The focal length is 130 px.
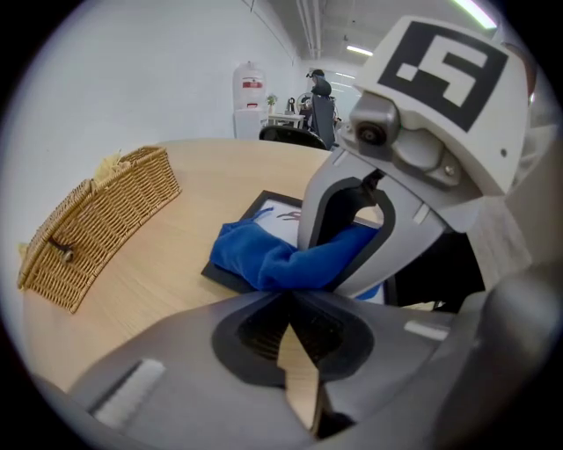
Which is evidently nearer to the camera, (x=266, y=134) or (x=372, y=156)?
(x=372, y=156)

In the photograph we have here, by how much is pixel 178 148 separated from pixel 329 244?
0.646 meters

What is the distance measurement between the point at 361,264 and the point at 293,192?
0.584 ft

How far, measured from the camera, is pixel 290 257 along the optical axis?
9.8 centimetres

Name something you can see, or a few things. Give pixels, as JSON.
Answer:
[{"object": "cloth", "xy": [265, 257]}]

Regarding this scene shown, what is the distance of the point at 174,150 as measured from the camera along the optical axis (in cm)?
38.7

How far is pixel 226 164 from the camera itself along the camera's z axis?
302 millimetres

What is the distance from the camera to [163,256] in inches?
5.13

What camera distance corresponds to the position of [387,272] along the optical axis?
0.285 ft

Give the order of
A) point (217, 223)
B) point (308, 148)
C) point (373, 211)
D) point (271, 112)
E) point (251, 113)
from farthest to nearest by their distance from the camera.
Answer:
point (271, 112) → point (251, 113) → point (308, 148) → point (373, 211) → point (217, 223)

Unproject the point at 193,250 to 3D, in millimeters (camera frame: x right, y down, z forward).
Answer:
(-111, 32, 143)

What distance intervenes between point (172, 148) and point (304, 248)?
0.662m

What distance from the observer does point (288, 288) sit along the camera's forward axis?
0.083 m

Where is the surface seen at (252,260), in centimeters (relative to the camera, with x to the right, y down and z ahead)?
(-2.5, 2.9, 10.0)

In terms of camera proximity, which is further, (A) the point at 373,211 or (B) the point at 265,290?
(A) the point at 373,211

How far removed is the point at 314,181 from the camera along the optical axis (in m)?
0.122

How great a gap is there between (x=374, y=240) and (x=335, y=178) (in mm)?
62

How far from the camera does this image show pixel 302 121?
5.323ft
